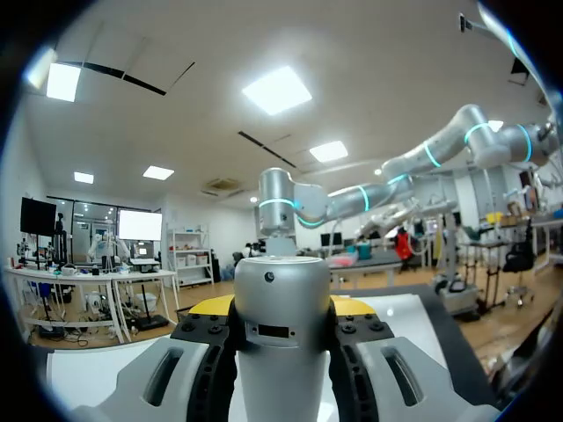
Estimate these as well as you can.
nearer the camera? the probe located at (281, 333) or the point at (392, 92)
probe located at (281, 333)

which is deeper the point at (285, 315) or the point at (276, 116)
point at (276, 116)

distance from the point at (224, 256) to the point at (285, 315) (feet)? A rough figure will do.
20

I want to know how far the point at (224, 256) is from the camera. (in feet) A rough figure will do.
18

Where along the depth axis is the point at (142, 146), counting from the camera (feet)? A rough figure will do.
7

